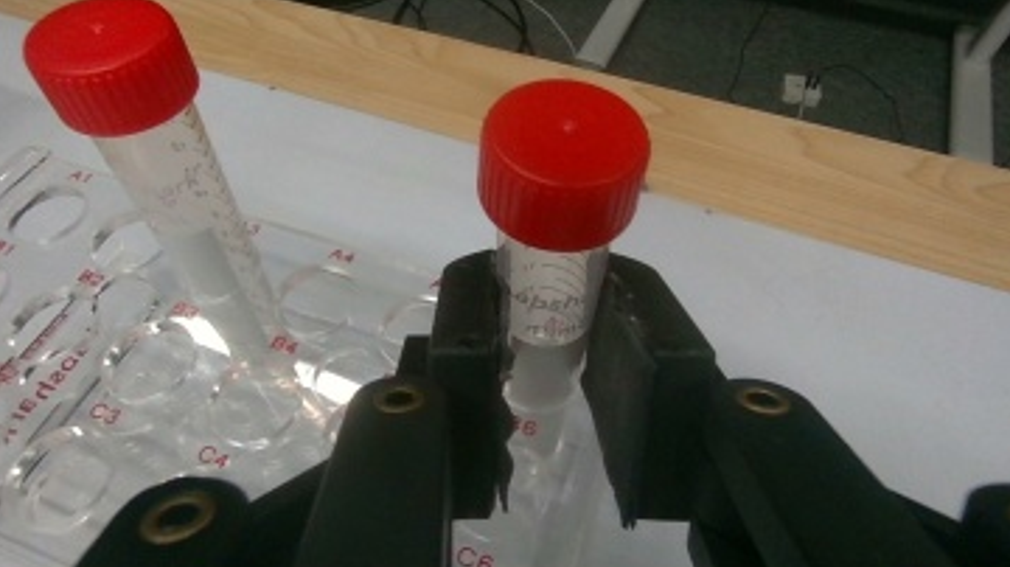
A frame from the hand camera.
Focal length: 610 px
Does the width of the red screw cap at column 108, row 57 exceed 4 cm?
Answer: no
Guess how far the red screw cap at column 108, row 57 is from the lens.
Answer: 8.4 cm
